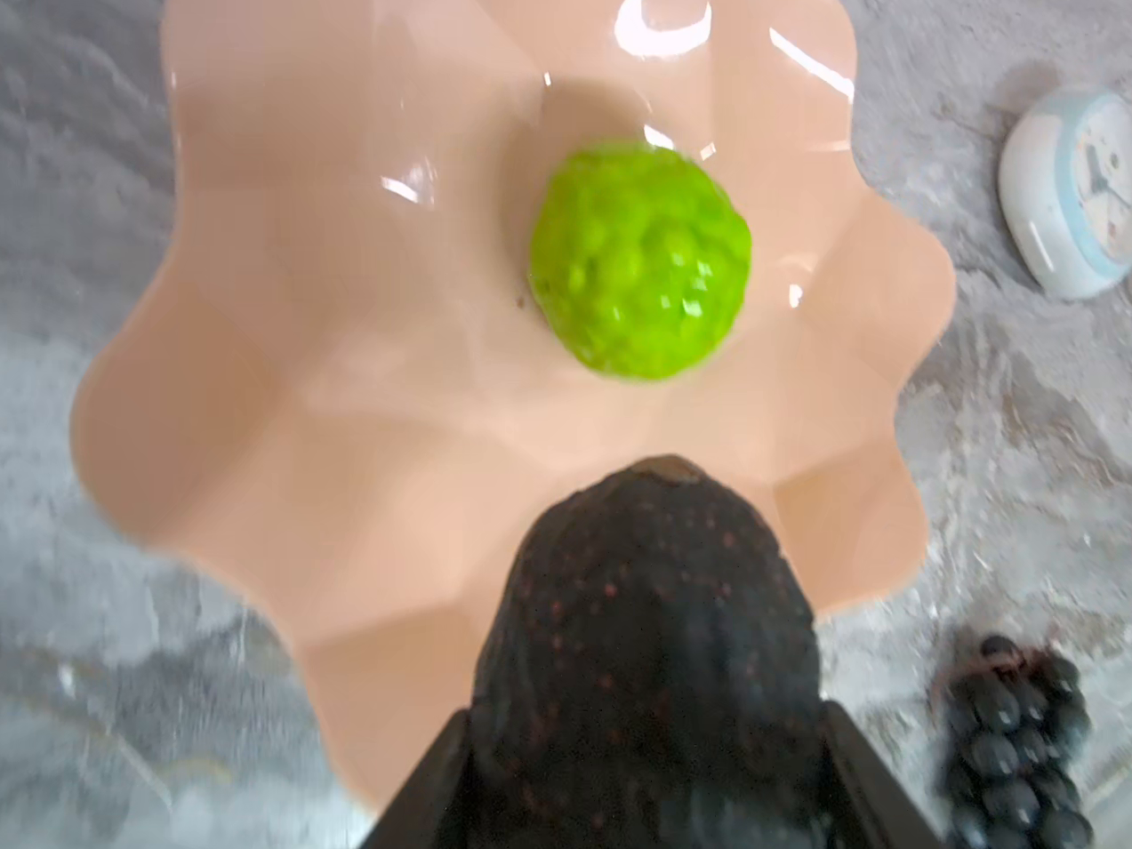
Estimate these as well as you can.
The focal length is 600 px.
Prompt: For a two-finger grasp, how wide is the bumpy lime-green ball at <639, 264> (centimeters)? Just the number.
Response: 7.0

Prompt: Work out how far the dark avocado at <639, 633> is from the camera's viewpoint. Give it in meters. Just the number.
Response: 0.075

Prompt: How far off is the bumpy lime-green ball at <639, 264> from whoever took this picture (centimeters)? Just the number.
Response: 15.9

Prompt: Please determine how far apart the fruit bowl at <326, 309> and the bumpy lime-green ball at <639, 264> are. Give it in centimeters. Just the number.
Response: 9.0

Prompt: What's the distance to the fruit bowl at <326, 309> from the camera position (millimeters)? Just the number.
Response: 169

